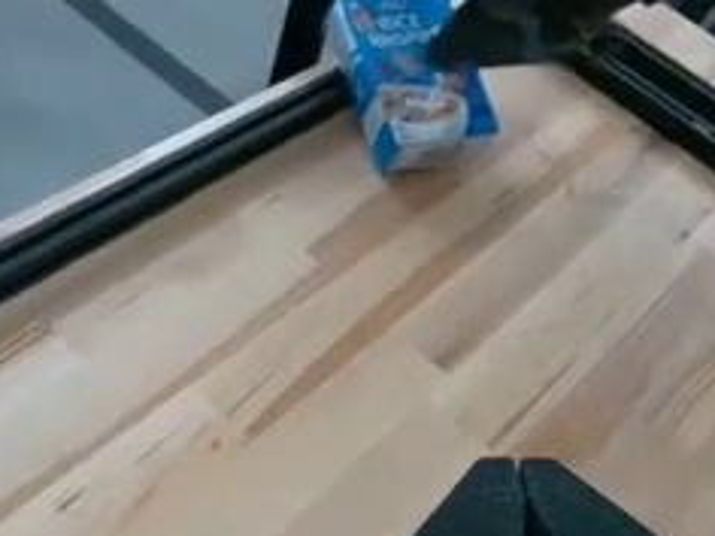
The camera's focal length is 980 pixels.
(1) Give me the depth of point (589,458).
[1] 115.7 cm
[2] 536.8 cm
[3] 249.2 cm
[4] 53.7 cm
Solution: [4]
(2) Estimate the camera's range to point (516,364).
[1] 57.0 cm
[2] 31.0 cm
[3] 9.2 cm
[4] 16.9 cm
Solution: [1]
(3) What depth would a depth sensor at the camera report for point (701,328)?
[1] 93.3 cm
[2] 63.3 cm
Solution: [2]
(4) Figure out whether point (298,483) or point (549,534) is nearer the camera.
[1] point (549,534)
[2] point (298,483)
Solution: [1]
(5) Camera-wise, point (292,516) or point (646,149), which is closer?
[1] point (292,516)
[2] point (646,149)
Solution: [1]
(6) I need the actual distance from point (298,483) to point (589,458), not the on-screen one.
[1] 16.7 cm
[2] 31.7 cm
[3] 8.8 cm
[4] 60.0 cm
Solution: [1]
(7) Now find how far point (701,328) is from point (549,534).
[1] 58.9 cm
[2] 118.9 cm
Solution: [1]
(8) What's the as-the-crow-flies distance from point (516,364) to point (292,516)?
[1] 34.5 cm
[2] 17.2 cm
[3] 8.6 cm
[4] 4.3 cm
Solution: [2]
